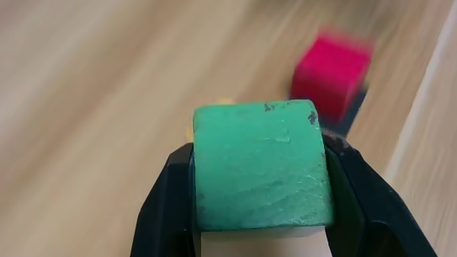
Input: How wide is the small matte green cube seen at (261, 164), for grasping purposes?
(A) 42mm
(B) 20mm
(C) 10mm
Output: A
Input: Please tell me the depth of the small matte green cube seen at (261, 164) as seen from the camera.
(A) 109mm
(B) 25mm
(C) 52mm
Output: A
